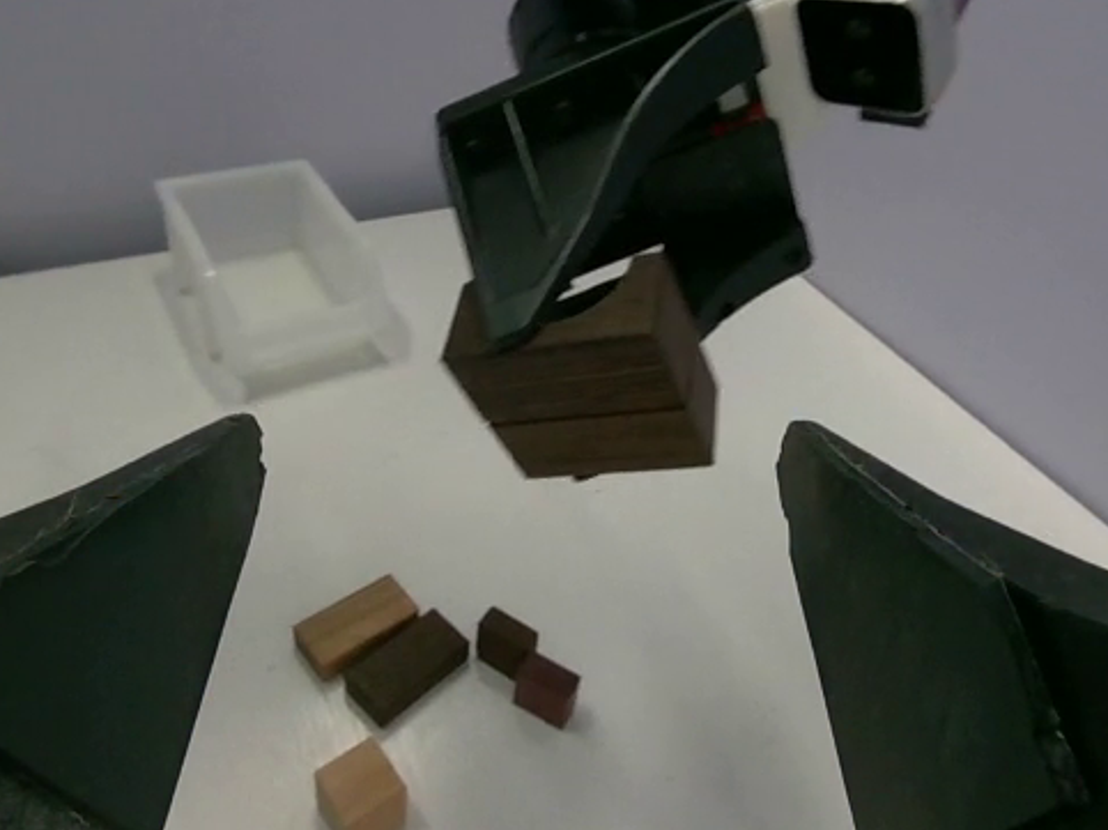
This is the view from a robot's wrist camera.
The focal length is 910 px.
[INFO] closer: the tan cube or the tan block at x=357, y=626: The tan cube.
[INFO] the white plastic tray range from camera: 72.9 centimeters.
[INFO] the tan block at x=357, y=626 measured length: 6.0 centimeters.
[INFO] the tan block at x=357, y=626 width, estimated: 3.1 centimeters.
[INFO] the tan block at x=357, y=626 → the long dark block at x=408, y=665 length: 3.5 centimeters.
